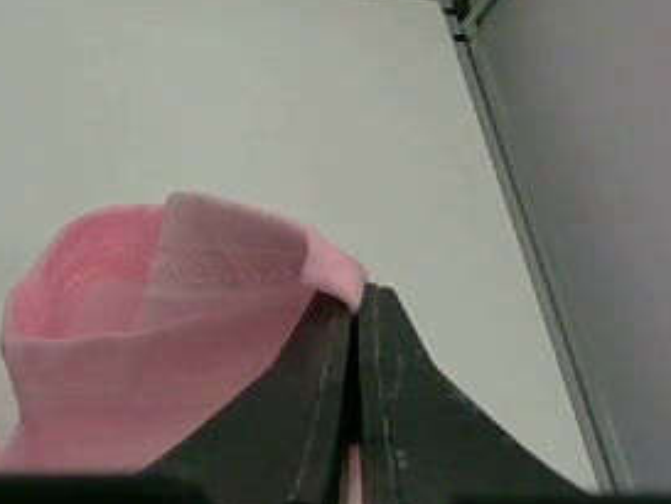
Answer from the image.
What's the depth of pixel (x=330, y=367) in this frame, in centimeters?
Approx. 11.0 cm.
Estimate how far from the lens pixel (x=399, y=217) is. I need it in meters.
Approx. 0.642 m.
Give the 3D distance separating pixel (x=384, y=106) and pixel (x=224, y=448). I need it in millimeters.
Approx. 621 mm.
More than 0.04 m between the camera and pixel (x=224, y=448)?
Yes.
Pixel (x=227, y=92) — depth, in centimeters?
Approx. 64.2 cm.
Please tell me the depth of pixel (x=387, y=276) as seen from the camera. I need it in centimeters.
Approx. 61.2 cm.
